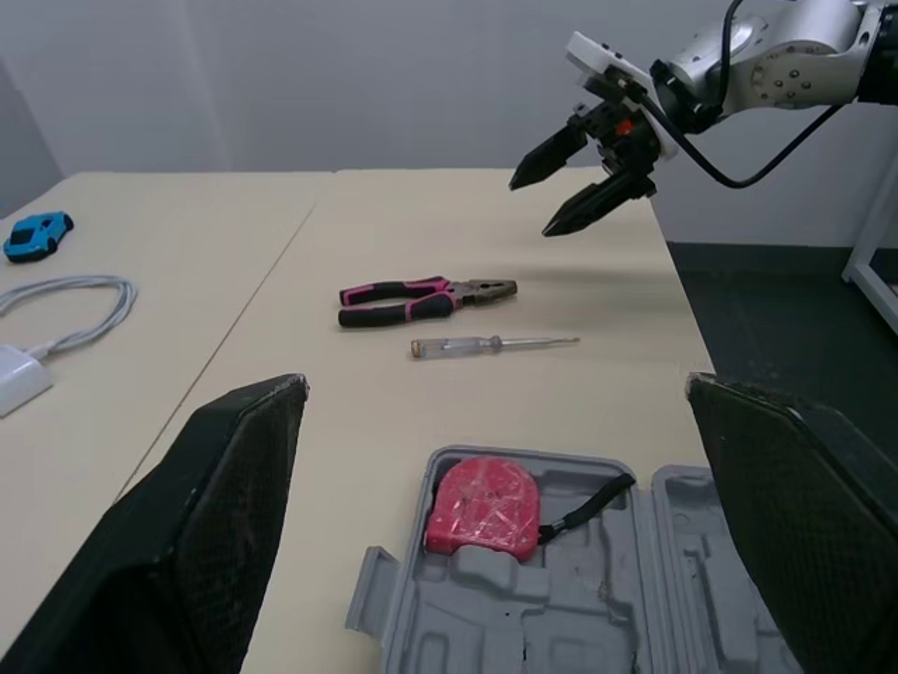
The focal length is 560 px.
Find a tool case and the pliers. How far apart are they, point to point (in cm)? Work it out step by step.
Tool case: pixel (643, 590), depth ≈ 26.0 cm
Pliers: pixel (438, 295), depth ≈ 46.9 cm
Difference in the image plane ≈ 18.6 cm
Depth difference = 46.9 − 26.0 = 20.9 cm
Total distance = √(difference in the image plane² + depth difference²) = √(18.6² + 20.9²) = 28.0 cm
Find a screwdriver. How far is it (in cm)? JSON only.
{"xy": [451, 347], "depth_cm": 42.8}
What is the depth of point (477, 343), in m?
0.430
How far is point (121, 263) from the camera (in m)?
0.574
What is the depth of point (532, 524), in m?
0.292
